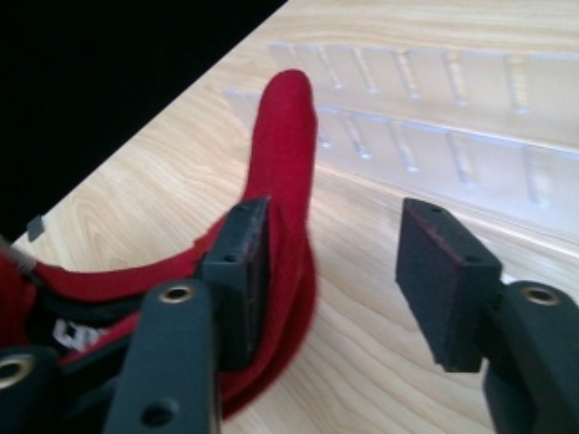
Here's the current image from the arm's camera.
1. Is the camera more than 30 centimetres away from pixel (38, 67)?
Yep
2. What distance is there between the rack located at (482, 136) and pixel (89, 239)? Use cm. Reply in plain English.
The distance from the rack located at (482, 136) to pixel (89, 239) is 39.1 centimetres.
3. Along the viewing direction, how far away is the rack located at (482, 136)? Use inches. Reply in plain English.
The distance between the lens and the rack located at (482, 136) is 7.4 inches.
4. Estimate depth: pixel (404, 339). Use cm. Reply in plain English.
Looking through the camera, pixel (404, 339) is about 21.4 centimetres away.
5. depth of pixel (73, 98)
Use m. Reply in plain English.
From the viewpoint of this photo, pixel (73, 98) is 0.632 metres away.
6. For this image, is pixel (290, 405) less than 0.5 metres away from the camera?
Yep
